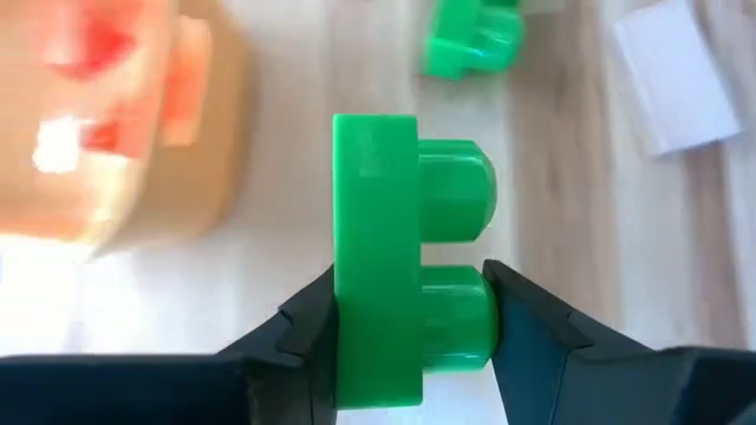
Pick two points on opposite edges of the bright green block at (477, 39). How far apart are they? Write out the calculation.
Actual size ≈ 4.1 cm
Endpoints: (428, 39), (523, 39)
Size in the image = 523 - 428 = 95 px
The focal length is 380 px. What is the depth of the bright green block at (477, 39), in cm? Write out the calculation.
Distance = focal length * actual size / size in the image = 380 * 4.1 / 95 = 16.4 cm
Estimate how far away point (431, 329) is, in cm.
8.1
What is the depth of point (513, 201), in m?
0.174
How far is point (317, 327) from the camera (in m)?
0.068
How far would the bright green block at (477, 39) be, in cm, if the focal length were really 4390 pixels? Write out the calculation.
Distance = focal length * actual size / size in the image = 4390 * 4.1 / 95 = 189.5 cm
